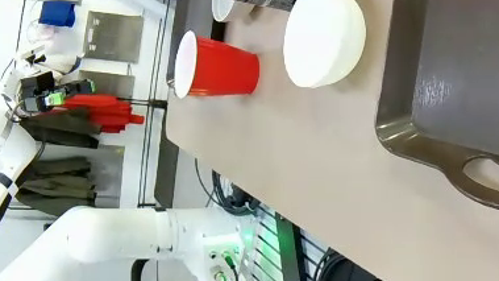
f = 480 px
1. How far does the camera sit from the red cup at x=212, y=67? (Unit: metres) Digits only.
0.652
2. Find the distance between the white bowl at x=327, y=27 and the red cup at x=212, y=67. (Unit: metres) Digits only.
0.250
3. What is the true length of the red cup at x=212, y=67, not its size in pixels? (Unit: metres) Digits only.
0.128
